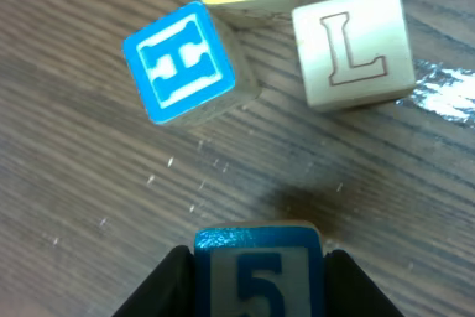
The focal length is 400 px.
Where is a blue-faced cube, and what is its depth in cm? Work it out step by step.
Pixel: (259, 260)
Opposite edges: (197, 285), (323, 283)
Size in the image = sqrt((323 - 197)^2 + (285 - 283)^2) = 126 px
True size: about 2.6 cm
Depth = focal length * true size / size in the image = 400 * 2.6 / 126 = 8.3 cm
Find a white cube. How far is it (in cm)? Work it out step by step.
Pixel: (350, 29)
Opposite edges: (299, 60), (407, 39)
Size in the image = sqrt((407 - 299)^2 + (60 - 39)^2) = 110 px
True size: about 3.0 cm
Depth = focal length * true size / size in the image = 400 * 3.0 / 110 = 10.9 cm
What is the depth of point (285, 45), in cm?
14.8
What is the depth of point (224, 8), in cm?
12.6
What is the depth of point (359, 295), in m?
0.070
